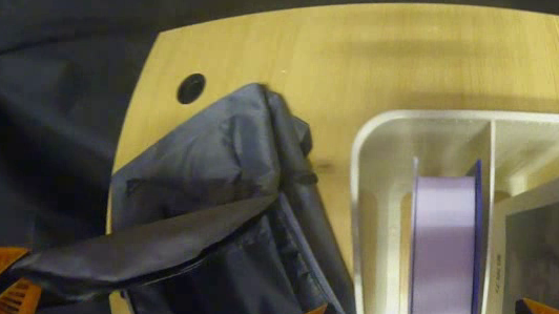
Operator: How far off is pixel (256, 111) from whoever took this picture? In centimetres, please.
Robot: 40.6 cm
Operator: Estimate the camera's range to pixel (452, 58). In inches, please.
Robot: 14.9 in
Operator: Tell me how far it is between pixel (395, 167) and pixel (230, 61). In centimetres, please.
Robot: 33.4 cm
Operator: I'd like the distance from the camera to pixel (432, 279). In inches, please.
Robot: 4.6 in
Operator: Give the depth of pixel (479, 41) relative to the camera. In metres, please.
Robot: 0.370 m
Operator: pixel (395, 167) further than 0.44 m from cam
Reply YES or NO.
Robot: NO
